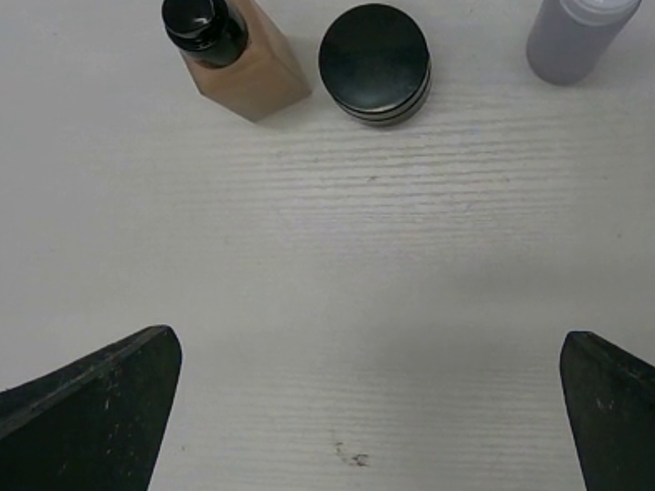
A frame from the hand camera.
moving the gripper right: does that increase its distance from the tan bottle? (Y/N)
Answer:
Y
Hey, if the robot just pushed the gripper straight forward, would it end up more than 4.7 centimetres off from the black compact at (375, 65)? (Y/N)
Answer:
N
